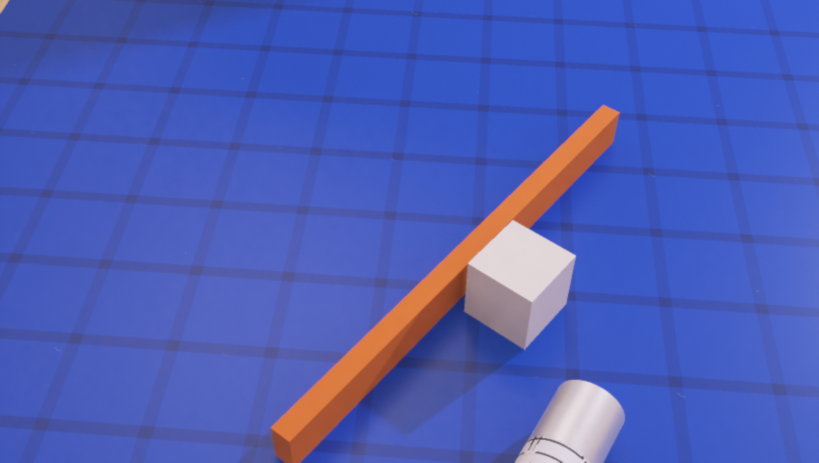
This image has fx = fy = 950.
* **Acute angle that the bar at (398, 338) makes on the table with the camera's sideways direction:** 51 deg
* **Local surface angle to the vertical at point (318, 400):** 90 deg
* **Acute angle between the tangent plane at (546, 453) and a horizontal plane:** 16 deg
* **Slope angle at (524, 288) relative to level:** 0 deg
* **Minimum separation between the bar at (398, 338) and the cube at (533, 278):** 0.007 m
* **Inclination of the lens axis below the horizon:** 47 deg
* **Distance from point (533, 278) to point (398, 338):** 0.071 m
